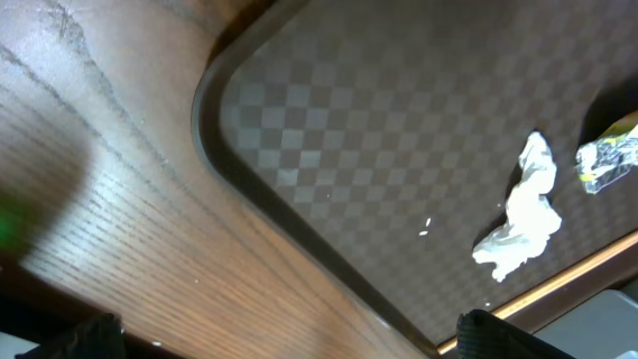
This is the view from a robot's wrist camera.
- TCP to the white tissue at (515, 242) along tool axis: 7 inches
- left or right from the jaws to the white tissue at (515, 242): right
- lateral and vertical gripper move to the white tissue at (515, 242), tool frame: 7 inches right, then 3 inches down
